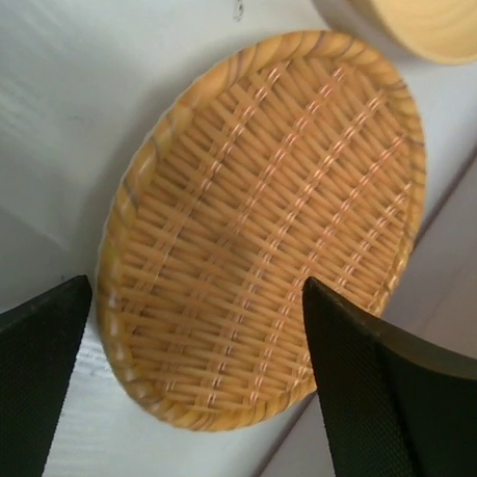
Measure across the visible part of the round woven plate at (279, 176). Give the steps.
Real span ≈ 16.6 cm
Opposite edges: (124, 385), (395, 70)
Apparent span = √((395 - 124)² + (385 - 70)²) = 416 px
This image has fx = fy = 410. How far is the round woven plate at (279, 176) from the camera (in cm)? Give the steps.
Distance from the camera = focal length × real span / apparent span = 410 × 16.6 / 416 = 16.4 cm
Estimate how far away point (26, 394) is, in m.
0.101
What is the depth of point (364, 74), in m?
0.165
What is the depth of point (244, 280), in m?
0.181
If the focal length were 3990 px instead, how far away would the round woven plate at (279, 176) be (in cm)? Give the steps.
Distance from the camera = focal length × real span / apparent span = 3990 × 16.6 / 416 = 159.2 cm
